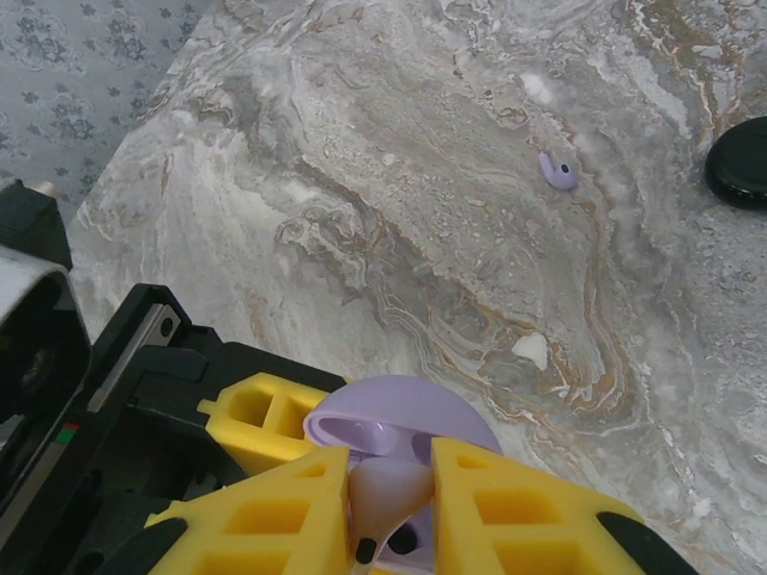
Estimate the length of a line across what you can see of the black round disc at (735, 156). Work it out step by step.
True span ≈ 4.1 cm
Opposite edges: (735, 126), (735, 205)
Span in pixels = 205 - 126 = 79 px
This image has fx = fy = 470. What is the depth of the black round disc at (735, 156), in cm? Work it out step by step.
Depth = focal length * true span / span in pixels = 470 * 4.1 / 79 = 24.4 cm
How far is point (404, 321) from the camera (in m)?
0.31
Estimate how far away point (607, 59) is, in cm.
30.0
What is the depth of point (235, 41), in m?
0.50
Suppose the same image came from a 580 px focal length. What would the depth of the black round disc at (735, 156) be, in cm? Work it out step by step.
Depth = focal length * true span / span in pixels = 580 * 4.1 / 79 = 30.1 cm
